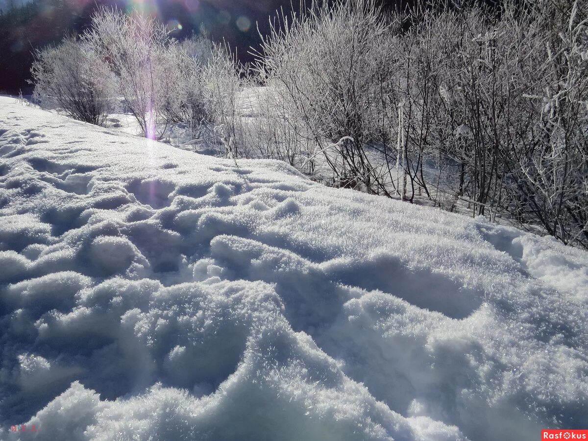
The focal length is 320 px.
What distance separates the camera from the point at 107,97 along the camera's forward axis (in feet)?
30.2

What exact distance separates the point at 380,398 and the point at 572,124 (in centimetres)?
218

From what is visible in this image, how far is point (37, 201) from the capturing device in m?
1.79

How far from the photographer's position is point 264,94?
16.6 ft

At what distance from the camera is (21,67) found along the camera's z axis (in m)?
20.1

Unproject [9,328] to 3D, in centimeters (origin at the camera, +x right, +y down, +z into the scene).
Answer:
(-93, 35, 103)

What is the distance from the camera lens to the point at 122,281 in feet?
3.87

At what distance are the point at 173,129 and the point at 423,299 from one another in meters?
8.78

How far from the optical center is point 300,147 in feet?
16.8

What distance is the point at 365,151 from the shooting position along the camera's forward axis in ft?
17.2

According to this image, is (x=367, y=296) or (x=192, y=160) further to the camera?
(x=192, y=160)

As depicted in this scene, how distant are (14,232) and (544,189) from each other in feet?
11.0

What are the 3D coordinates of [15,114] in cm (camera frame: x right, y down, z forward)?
(-392, -149, 447)

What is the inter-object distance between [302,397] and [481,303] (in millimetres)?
685

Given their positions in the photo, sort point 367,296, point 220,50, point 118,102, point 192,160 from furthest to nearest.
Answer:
1. point 118,102
2. point 220,50
3. point 192,160
4. point 367,296

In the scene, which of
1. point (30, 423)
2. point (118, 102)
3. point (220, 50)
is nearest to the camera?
point (30, 423)

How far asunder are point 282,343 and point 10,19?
3154 cm

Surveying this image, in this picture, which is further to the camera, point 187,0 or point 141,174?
point 187,0

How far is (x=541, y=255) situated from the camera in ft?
4.34

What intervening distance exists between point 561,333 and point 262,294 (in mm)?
928

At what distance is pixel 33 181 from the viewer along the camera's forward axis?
2033mm

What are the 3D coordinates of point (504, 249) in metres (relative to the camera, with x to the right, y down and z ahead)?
(0.95, 0.13, 1.44)

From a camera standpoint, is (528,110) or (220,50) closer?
(528,110)
